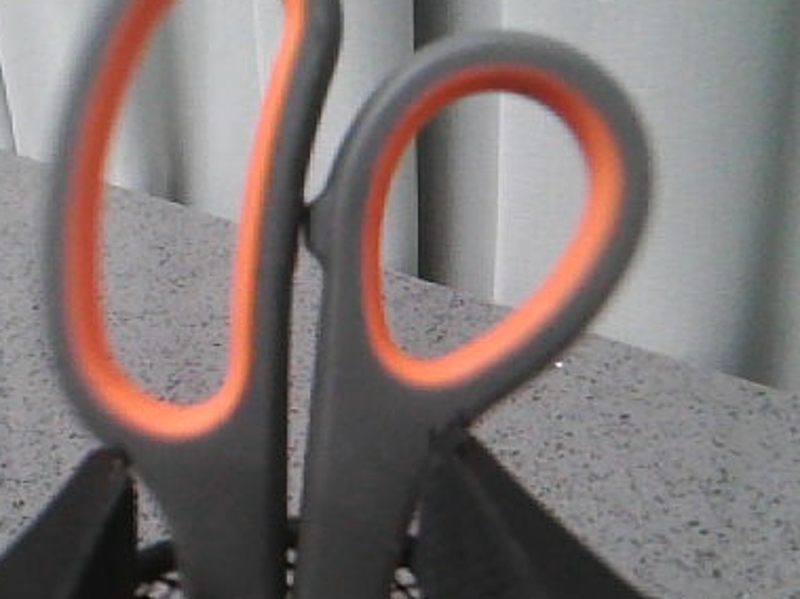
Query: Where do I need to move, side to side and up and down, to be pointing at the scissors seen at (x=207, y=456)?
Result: 0.9 cm to the left, 1.0 cm up
